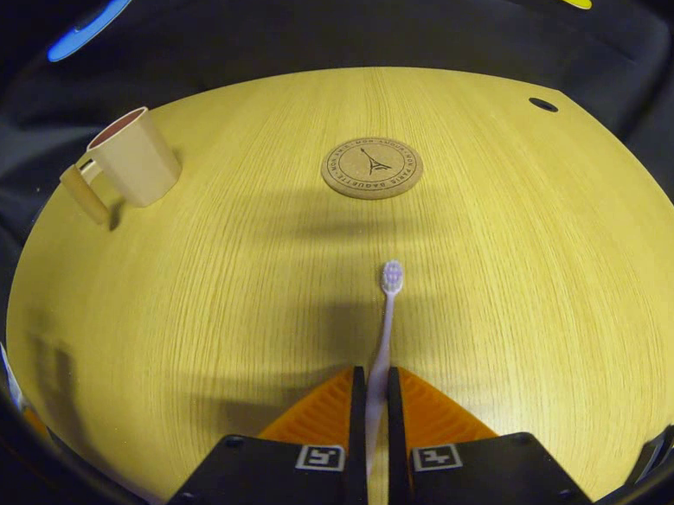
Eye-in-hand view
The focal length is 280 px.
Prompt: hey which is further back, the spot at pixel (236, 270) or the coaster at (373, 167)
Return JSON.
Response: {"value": "coaster at (373, 167)"}

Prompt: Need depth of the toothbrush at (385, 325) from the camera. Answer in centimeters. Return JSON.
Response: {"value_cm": 16.2}

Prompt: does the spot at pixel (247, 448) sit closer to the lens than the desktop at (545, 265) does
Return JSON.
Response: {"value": true}

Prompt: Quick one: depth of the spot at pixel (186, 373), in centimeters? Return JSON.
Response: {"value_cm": 16.4}

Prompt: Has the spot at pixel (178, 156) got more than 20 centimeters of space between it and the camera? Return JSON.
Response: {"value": true}

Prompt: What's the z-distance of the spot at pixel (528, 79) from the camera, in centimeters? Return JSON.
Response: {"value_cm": 36.8}

